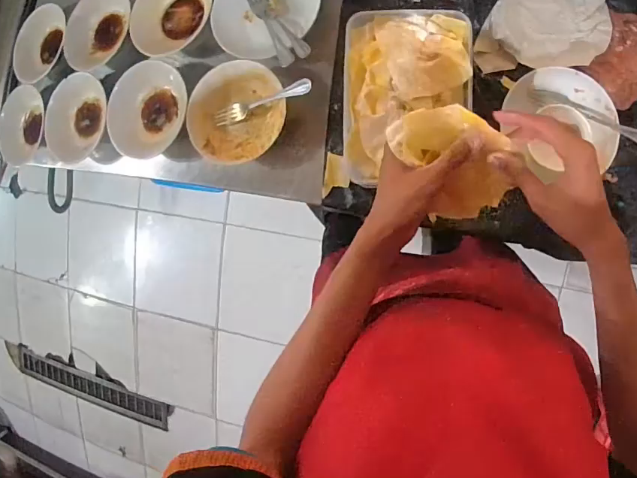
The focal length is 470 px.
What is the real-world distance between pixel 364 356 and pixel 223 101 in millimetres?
455

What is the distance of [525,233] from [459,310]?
0.251 metres

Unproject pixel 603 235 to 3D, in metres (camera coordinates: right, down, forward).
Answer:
(0.262, -0.008, 0.373)

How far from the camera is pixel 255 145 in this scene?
2.197 ft

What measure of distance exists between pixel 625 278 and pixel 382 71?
1.261 feet

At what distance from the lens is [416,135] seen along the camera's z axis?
0.428 m

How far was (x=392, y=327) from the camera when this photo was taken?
45.1cm

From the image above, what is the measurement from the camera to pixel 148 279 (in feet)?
5.830

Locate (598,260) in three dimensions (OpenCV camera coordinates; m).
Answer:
(0.263, 0.017, 0.380)

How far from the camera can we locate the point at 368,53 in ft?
1.914

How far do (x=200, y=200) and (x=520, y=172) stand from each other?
1438 millimetres

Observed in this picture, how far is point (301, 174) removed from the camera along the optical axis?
70.3cm

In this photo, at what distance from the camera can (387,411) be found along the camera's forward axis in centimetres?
33.9

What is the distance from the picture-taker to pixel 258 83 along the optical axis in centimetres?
67.7

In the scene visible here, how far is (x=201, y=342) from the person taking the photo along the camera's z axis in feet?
5.779

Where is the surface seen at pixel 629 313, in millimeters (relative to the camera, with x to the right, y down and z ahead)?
(297, 68, 370)
